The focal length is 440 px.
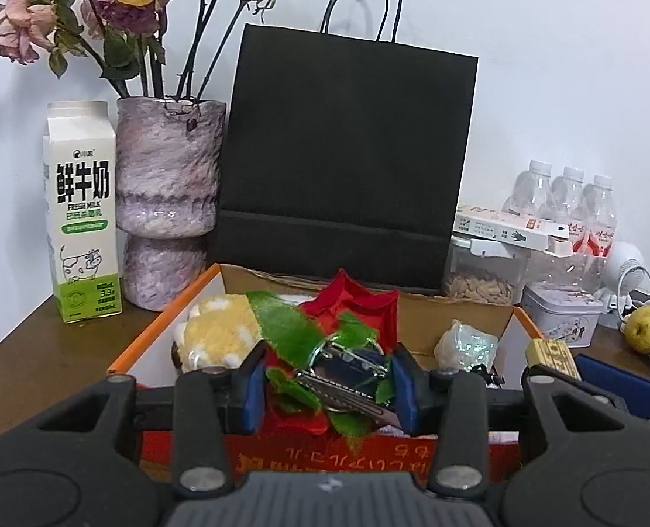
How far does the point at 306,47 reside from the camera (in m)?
0.412

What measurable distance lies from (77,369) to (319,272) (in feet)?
0.894

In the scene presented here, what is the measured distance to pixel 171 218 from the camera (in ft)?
1.435

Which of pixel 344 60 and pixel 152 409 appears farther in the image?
pixel 344 60

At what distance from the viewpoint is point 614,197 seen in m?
0.594

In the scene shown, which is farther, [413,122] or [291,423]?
[413,122]

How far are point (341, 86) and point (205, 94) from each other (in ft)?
0.654

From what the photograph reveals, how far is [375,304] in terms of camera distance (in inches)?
5.40

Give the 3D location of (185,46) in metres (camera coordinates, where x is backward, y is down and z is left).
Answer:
(-0.494, -0.279, 0.182)

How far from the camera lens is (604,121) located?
55.3 cm

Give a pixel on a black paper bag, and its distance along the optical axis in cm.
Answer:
(346, 159), 44.5 cm

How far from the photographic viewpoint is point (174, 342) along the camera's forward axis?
0.335 metres

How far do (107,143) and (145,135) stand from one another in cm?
4.1

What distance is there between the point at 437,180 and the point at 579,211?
298 millimetres

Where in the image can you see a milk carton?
(83, 212)

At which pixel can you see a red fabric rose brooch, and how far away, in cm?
(349, 308), 13.7 cm

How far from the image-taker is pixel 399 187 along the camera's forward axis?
452mm

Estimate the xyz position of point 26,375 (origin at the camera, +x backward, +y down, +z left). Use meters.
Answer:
(-0.322, 0.105, 0.272)

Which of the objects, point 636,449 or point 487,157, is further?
point 487,157

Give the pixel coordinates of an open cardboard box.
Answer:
[463, 314]

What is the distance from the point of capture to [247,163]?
44.3 cm
